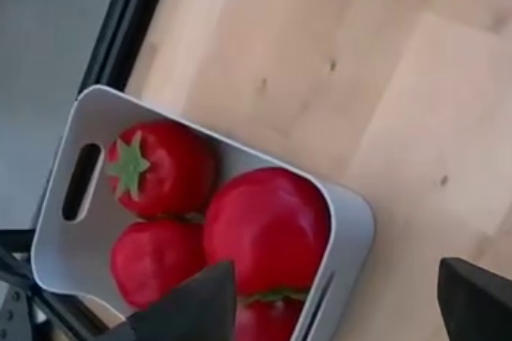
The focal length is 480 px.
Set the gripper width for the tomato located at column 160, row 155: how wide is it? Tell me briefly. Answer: Close to 2.7 in.
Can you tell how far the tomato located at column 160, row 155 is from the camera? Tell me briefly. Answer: The depth is 11.4 in.
